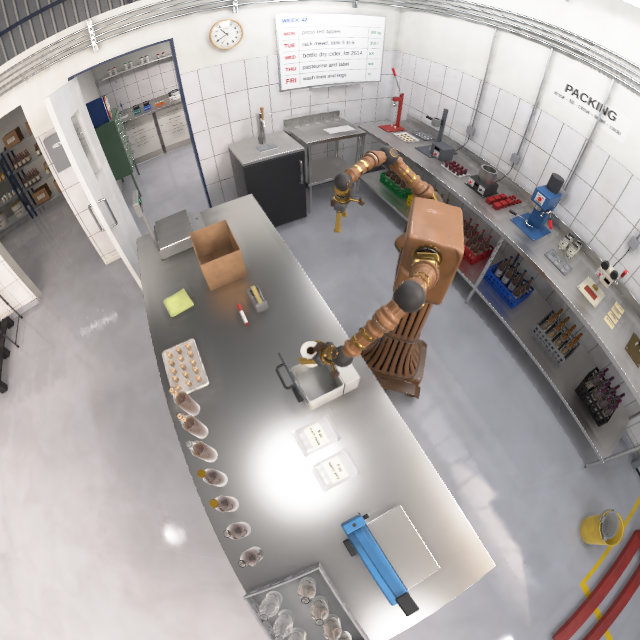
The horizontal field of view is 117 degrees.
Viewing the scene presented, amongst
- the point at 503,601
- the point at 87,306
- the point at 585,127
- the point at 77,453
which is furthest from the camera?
the point at 87,306

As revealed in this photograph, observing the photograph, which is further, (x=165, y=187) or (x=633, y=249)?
(x=165, y=187)

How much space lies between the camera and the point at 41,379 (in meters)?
2.19

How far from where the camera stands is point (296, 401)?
1284 mm

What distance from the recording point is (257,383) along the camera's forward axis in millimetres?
1327

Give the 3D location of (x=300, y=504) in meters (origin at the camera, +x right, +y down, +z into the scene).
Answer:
(-0.074, 0.702, 1.048)

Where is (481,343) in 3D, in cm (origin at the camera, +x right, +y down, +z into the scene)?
(139.5, 20.3, 245.6)

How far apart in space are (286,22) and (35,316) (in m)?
4.10

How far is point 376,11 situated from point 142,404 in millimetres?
4339

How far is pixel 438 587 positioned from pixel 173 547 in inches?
67.21

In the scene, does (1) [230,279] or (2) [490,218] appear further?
(2) [490,218]

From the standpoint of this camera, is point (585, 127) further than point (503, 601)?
Yes

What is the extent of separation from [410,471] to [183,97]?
3206mm

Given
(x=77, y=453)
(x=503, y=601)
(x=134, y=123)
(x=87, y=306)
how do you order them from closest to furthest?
(x=503, y=601), (x=77, y=453), (x=87, y=306), (x=134, y=123)

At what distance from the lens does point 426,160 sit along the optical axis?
245.4cm

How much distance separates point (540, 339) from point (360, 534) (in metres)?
2.21

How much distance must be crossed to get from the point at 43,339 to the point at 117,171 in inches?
92.84

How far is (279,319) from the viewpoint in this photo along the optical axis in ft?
4.96

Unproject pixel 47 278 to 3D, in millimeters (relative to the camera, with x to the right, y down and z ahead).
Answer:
(-3509, -534, 2933)

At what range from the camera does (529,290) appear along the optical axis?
93.98 inches

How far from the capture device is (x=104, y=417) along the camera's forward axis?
2059 millimetres

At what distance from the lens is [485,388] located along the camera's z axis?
7.311 feet

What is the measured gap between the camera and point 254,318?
4.968 feet
